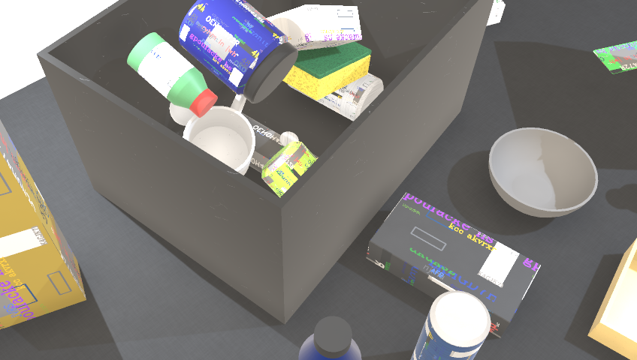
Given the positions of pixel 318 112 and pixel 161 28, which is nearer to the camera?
pixel 161 28

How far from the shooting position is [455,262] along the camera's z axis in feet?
2.25

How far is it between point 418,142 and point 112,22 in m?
0.38

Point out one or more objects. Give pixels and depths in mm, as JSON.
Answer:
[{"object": "coin", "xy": [288, 138], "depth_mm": 761}, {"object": "mug", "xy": [224, 134], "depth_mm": 760}]

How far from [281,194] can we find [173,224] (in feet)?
0.40

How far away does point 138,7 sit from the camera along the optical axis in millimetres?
678

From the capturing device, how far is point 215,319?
0.68 meters

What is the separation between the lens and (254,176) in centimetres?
79.6

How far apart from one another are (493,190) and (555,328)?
0.623ft

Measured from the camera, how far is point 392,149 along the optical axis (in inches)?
27.12

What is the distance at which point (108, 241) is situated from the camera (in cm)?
73.5

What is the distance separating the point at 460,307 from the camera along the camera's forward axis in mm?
551

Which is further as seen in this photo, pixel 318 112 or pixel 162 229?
pixel 318 112

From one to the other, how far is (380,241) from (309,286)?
0.305 feet

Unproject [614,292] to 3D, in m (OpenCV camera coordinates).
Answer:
(0.319, 0.122, 0.676)

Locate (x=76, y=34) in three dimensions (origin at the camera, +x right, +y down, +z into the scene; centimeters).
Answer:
(-24.1, -14.5, 62.5)

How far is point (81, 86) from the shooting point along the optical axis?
0.59 meters

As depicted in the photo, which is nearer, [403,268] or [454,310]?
[454,310]
